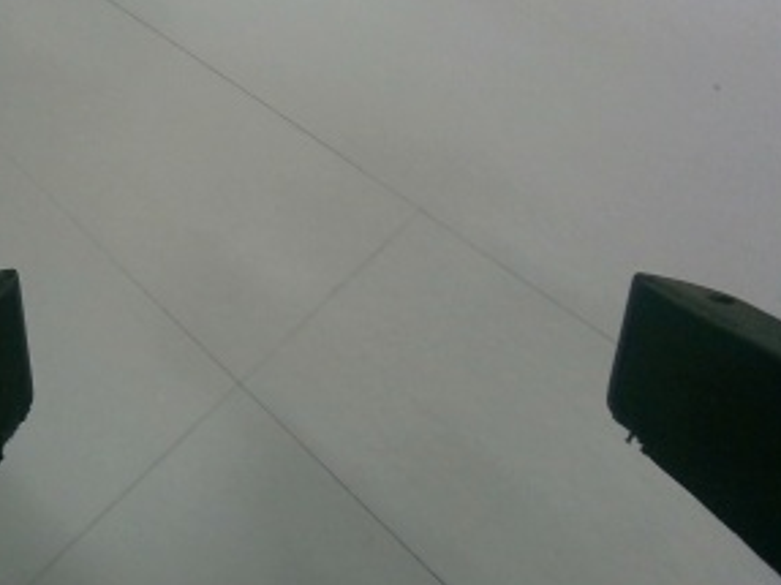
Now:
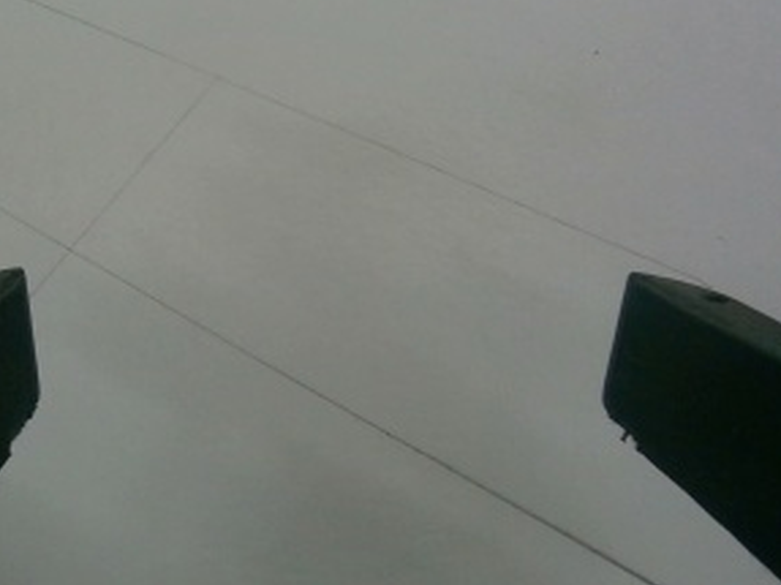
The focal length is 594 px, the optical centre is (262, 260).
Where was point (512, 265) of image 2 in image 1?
hidden
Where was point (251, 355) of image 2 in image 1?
[425, 563]
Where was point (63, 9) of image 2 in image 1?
[263, 97]
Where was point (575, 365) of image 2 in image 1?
out of view
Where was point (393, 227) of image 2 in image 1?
[608, 441]
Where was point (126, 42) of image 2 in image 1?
[325, 147]
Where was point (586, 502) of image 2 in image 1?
out of view
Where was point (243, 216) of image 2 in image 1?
[433, 385]
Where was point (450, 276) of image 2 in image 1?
[675, 524]
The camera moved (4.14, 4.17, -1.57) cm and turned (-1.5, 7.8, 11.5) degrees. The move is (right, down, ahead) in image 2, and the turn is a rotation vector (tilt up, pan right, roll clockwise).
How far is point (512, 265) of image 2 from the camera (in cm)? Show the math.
In image 1: hidden, so can't triangulate
Depth by eye ≈ 19.5 cm
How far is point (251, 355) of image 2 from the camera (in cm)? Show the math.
In image 1: (425, 563)
Lens distortion: small
Without the rotation = (425, 563) rotated by (1.5, -7.8, -11.5) degrees = (392, 505)
Disparity in y = 505 - 355 = 150 px
Pixels from centre = 505 - 260 = 245 px
Depth = (focal length * move down - pixels from centre * move ahead) / disparity = (594 * 4.17 - 245 * (-1.57)) / 150 = (2476.98 - (-384.65)) / 150 = 2861.63 / 150 = 19.1 cm
